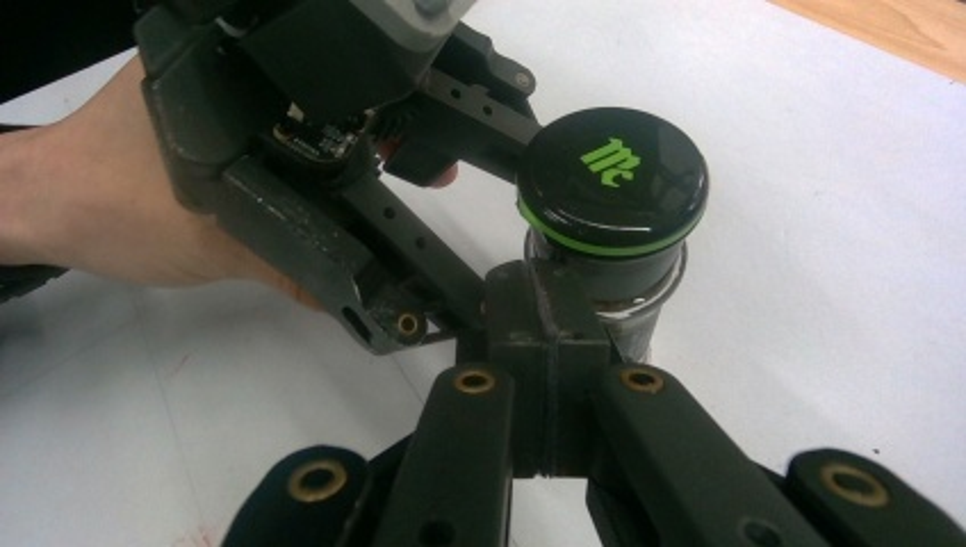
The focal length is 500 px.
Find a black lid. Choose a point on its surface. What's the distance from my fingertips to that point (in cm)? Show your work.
Where the fingertips would meet: at (521, 302), depth ≈ 11.2 cm
Black lid: at (611, 176), depth ≈ 10.3 cm
Forward = object depth - fingertip depth = 10.3 - 11.2 = -0.9 cm
Right of the fingertips ≈ 1.8 cm
Down from the fingertips ≈ -2.6 cm
Total distance = sqrt(forward^2 + right^2 + down^2) = sqrt((-0.9)^2 + 1.8^2 + (-2.6)^2) = 3.3 cm
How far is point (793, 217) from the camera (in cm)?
21.6
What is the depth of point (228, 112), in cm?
9.5
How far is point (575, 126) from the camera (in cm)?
11.2
